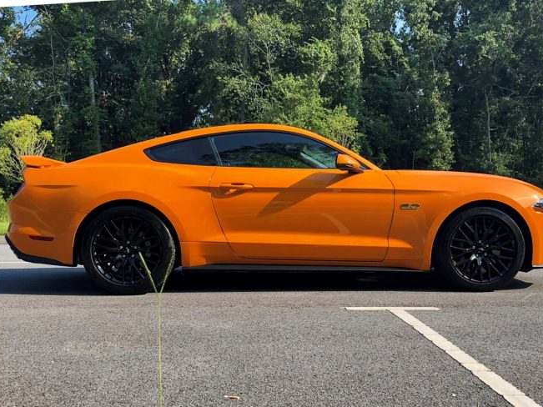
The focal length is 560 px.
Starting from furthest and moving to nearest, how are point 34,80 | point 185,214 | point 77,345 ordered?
1. point 34,80
2. point 185,214
3. point 77,345

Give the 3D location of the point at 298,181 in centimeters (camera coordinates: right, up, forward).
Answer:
(23, 19, 479)

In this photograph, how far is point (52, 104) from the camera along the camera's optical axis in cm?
3868

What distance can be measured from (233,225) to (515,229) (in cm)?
240

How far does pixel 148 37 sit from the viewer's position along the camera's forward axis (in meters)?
41.4

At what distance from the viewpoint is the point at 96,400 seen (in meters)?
2.48

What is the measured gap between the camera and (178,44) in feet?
137

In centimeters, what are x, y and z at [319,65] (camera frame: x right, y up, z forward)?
(321, 916, 3747)

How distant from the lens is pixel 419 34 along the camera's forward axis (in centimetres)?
4232

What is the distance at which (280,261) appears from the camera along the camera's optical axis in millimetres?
4816

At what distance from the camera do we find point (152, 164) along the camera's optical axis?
16.1 feet

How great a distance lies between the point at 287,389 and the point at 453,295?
266 centimetres

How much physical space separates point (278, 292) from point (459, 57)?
4311 centimetres

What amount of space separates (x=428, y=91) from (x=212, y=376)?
41396 mm

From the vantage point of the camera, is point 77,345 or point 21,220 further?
point 21,220

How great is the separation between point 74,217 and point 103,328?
54.1 inches

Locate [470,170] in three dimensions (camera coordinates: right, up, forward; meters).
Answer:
(14.34, 2.38, 40.79)

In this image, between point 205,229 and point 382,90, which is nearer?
point 205,229

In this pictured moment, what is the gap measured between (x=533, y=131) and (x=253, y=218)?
4152cm

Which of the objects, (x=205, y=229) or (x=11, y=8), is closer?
(x=205, y=229)

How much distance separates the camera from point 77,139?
40.4 meters

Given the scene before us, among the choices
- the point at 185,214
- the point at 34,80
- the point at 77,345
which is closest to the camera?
the point at 77,345

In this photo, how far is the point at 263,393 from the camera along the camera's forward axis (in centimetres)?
257
